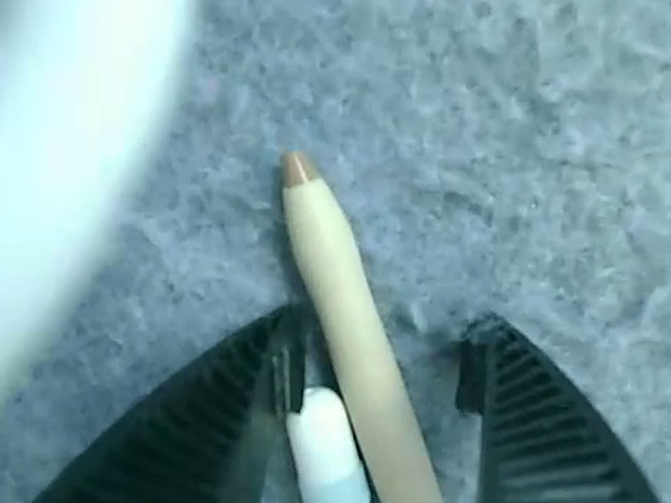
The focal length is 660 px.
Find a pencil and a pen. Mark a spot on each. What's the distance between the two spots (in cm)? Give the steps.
Pencil: pixel (342, 272), depth: about 11.5 cm
Pen: pixel (331, 470), depth: about 11.8 cm
Offset in the image plane: about 3.6 cm
Depth offset = 11.8 - 11.5 = 0.3 cm
Distance = sqrt(offset in the image plane^2 + depth offset^2) = sqrt(3.6^2 + 0.3^2) = 3.6 cm
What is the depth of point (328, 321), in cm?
11.6
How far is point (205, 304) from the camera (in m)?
0.12
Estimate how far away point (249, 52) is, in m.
0.12
